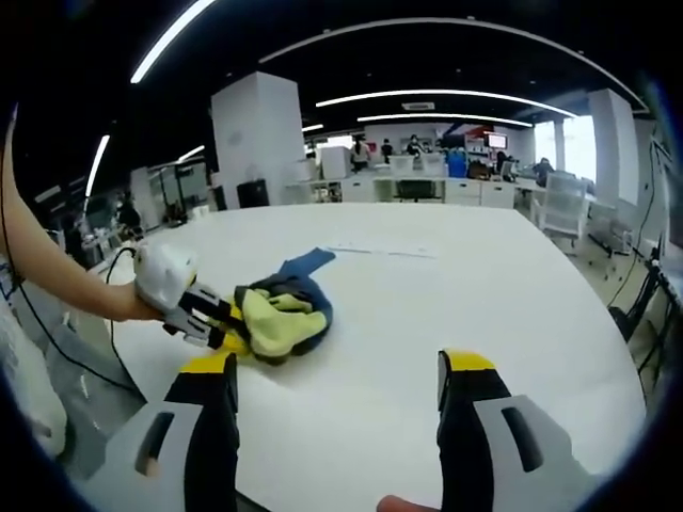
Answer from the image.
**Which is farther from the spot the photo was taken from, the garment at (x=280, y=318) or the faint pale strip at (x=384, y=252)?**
faint pale strip

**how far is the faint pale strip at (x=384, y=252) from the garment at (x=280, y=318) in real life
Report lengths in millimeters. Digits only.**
371

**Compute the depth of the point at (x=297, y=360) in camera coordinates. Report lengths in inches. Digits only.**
11.5

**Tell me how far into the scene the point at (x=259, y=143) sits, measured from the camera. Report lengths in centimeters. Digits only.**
268.7

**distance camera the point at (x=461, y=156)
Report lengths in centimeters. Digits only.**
199.7

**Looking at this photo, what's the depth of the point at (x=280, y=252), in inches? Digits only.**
26.4

